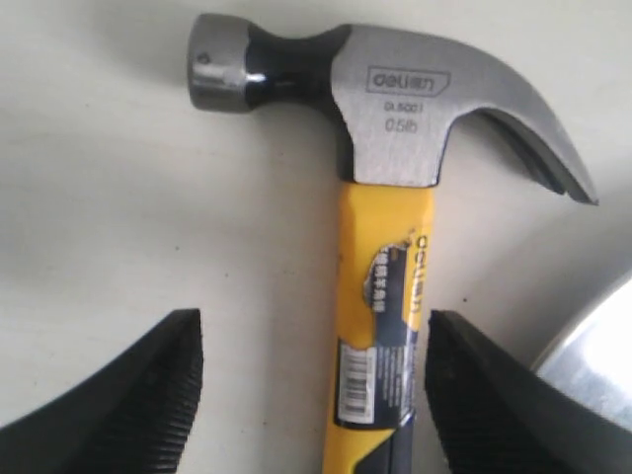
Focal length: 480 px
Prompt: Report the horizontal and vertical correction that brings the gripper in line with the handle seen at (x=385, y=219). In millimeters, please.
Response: right 17; up 26

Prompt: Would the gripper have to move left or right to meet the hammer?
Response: right

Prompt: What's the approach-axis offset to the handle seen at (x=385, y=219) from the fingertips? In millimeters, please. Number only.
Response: 17

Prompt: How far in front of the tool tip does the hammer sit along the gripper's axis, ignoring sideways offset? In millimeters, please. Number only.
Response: 18

